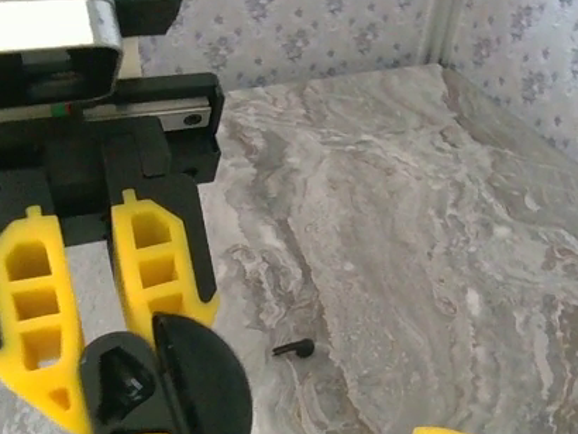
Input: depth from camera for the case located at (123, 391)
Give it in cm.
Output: Approx. 14.4 centimetres
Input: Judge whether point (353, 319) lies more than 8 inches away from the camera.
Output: Yes
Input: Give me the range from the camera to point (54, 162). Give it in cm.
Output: Approx. 16.0 centimetres
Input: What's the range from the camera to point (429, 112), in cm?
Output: Approx. 74.6 centimetres
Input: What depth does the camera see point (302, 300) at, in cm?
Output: Approx. 47.1 centimetres
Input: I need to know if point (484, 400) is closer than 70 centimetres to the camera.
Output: Yes
